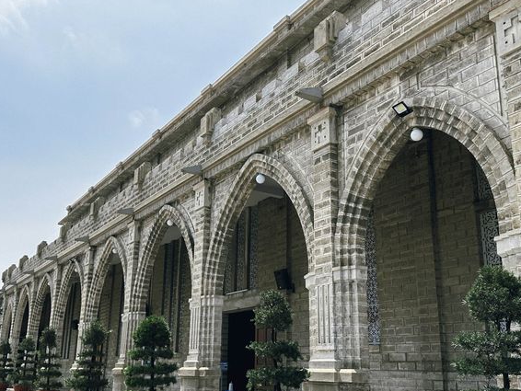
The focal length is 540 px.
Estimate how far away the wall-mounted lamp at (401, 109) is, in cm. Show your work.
Edge pixels: (397, 115), (410, 106)
Physical span ≈ 21.0 cm
Apparent span = √((410 - 397)² + (115 - 106)²) = 16 px
Depth = focal length · physical span / apparent span = 540 · 21.0 / 16 = 708.8 cm
